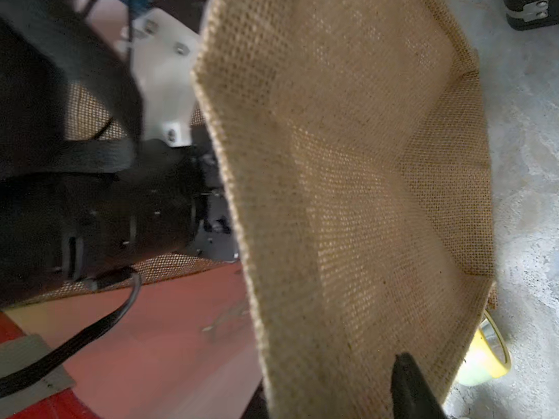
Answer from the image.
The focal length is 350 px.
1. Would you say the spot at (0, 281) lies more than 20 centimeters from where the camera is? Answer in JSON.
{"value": false}
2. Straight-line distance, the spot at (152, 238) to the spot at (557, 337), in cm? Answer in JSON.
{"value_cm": 25.7}
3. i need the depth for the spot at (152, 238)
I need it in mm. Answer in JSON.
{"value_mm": 173}
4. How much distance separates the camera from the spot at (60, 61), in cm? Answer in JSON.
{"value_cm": 11.9}
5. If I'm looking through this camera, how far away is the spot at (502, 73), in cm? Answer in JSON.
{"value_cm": 24.1}
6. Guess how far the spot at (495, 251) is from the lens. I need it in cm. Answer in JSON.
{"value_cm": 24.0}
